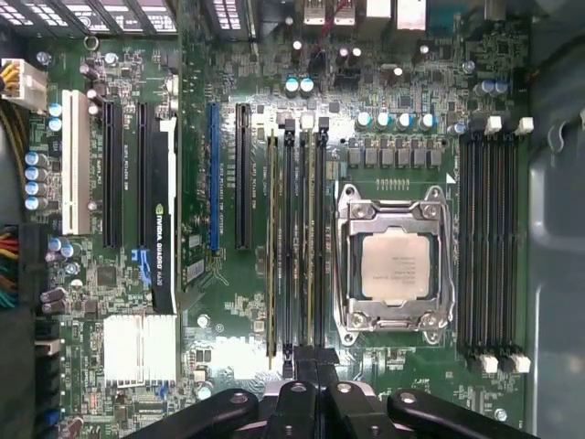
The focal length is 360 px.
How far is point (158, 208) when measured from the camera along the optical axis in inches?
6.34

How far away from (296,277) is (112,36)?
0.625ft

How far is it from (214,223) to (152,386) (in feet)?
0.370

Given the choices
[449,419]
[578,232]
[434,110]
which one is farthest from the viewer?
[434,110]

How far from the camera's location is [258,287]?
232 mm

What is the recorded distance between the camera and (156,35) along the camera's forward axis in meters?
0.224

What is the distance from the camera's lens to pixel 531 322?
23.3 cm

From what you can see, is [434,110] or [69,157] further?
[434,110]

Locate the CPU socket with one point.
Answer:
(395,266)

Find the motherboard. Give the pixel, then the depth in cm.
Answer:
[239,311], 23.2 cm

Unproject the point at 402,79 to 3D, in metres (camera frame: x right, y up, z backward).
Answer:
(0.072, 0.094, -0.233)

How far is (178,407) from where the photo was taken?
23.1 centimetres

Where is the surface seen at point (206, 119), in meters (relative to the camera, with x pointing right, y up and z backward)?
(-0.048, 0.059, -0.203)

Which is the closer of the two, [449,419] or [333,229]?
[449,419]

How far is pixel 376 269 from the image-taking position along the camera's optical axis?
22.7 centimetres

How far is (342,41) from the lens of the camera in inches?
9.02

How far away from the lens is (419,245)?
0.228 meters

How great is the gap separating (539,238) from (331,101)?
160 mm

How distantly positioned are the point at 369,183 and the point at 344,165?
20 millimetres
